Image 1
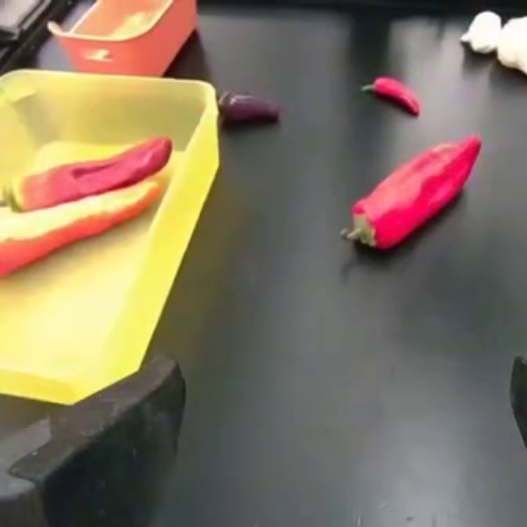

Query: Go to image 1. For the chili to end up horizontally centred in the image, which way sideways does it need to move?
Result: left
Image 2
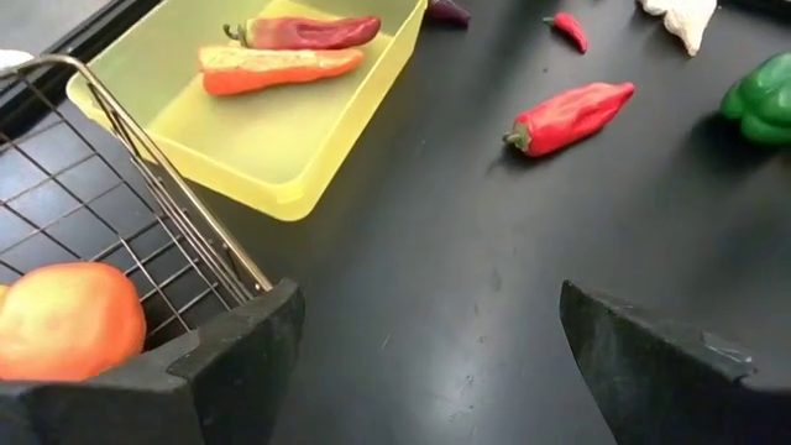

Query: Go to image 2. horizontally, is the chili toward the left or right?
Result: right
